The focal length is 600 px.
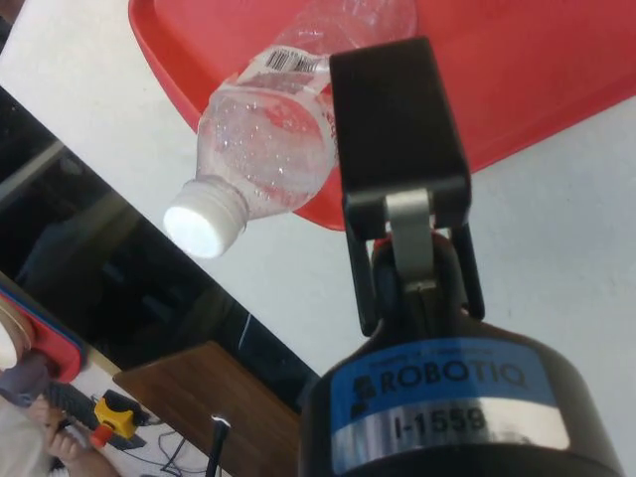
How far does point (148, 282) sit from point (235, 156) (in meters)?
1.83

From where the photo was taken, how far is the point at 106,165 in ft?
2.11

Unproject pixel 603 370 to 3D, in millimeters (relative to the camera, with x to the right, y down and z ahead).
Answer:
(259, 110, 556)

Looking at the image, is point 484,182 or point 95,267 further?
point 95,267

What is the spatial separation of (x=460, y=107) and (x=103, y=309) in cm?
154.9

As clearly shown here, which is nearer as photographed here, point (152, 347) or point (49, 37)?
point (49, 37)

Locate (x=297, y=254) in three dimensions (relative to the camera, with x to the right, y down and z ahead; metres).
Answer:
(-0.023, 0.006, 0.620)

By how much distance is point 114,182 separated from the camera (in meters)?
0.66

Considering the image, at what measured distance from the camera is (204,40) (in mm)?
474

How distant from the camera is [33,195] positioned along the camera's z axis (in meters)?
2.13

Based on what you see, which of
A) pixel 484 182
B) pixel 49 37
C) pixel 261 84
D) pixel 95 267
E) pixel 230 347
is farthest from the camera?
pixel 95 267

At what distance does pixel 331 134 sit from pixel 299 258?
33.4 centimetres

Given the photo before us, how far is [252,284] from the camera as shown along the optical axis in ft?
2.27

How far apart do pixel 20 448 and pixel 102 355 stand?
658mm

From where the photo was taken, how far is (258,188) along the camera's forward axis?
0.28 m

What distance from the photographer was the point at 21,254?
6.755 ft

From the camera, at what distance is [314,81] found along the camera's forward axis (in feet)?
0.98

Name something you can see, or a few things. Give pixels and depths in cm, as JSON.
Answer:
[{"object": "tray", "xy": [537, 71], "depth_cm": 38.2}, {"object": "bottle", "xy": [282, 138], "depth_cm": 27.6}]
